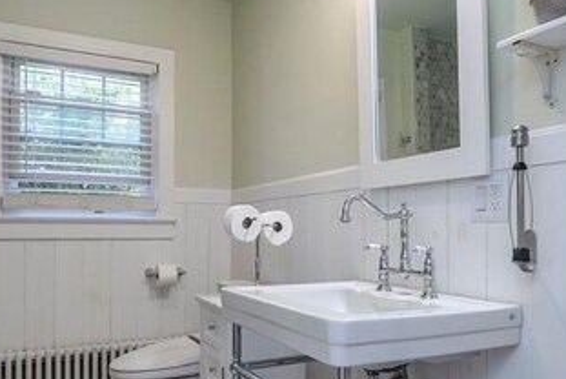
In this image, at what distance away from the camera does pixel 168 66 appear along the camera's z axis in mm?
3184

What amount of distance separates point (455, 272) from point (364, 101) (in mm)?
744

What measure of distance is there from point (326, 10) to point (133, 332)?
6.53ft

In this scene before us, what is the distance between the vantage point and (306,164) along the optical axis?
2.49m

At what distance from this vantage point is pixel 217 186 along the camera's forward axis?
10.9 feet

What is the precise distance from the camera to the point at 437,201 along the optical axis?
1.68m

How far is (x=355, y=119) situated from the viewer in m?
2.14

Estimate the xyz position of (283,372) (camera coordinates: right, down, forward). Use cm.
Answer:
(0, 72, 212)

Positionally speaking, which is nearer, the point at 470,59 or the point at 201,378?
the point at 470,59

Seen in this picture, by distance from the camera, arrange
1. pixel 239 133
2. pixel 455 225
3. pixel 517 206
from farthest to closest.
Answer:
pixel 239 133, pixel 455 225, pixel 517 206

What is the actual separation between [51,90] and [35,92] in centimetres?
8

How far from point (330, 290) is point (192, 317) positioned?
60.6 inches

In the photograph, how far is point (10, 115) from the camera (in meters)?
2.84

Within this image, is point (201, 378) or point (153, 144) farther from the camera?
point (153, 144)

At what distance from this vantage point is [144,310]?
3.04 metres

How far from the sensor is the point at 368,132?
6.52ft

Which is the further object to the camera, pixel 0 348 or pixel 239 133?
pixel 239 133

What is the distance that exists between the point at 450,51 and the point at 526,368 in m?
0.92

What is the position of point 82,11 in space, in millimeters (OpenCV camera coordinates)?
(-1105, -984, 2999)

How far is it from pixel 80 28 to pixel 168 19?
502 mm

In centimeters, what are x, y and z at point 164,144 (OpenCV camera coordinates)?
(-69, -26, 315)

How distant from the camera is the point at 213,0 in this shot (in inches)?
132

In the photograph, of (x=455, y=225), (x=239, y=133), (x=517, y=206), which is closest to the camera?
(x=517, y=206)
